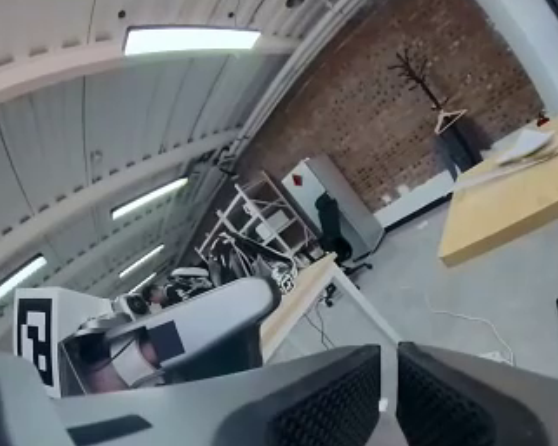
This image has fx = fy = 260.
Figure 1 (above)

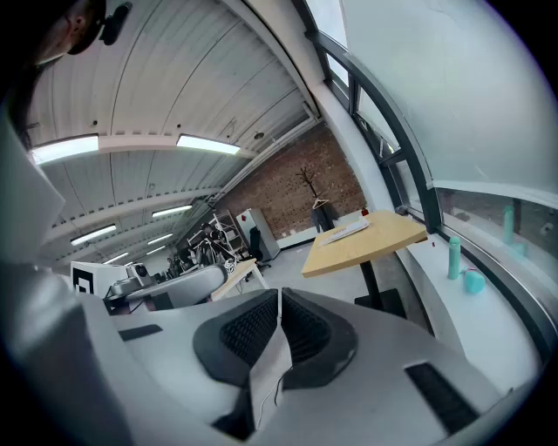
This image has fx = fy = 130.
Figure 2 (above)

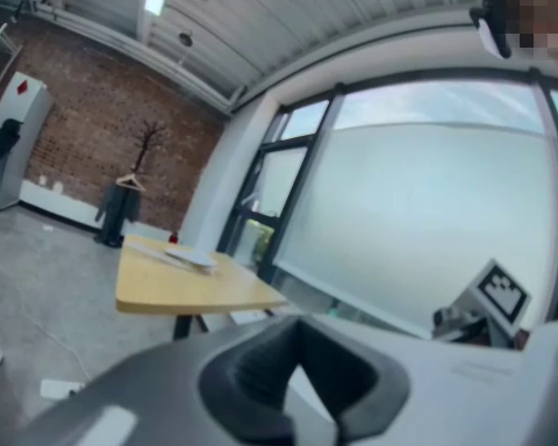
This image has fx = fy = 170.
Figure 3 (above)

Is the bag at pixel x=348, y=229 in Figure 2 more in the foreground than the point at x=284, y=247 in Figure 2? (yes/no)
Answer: yes
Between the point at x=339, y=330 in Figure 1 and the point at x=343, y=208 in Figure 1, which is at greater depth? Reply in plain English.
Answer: Comparing the point at x=343, y=208 in Figure 1 and the point at x=339, y=330 in Figure 1, the more distant object is the point at x=343, y=208 in Figure 1.
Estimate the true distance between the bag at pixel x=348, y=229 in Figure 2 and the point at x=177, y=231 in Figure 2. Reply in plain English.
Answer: From the bag at pixel x=348, y=229 in Figure 2 to the point at x=177, y=231 in Figure 2 it is 6.44 m.
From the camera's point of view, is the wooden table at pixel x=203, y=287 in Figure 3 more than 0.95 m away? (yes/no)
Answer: no
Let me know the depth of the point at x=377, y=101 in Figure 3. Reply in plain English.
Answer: The point at x=377, y=101 in Figure 3 sits 1.19 m from the camera.
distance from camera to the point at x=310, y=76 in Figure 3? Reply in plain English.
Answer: The depth of the point at x=310, y=76 in Figure 3 is 1.53 m.
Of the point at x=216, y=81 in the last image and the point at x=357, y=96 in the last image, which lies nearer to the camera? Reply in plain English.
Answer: Between the point at x=216, y=81 in the last image and the point at x=357, y=96 in the last image, the one that comes first in depth is the point at x=357, y=96 in the last image.
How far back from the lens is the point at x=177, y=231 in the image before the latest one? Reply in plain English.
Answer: Along the camera's viewing axis, the point at x=177, y=231 in the image before the latest one is 4.90 m out.
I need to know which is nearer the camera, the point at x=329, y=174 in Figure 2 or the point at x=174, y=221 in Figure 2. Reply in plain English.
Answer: In the depth comparison of the point at x=329, y=174 in Figure 2 and the point at x=174, y=221 in Figure 2, the closer one is the point at x=329, y=174 in Figure 2.
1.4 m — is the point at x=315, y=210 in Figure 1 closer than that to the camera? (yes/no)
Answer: no
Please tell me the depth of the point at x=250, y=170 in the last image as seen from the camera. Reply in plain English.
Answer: The camera is separated from the point at x=250, y=170 in the last image by 2.12 m.
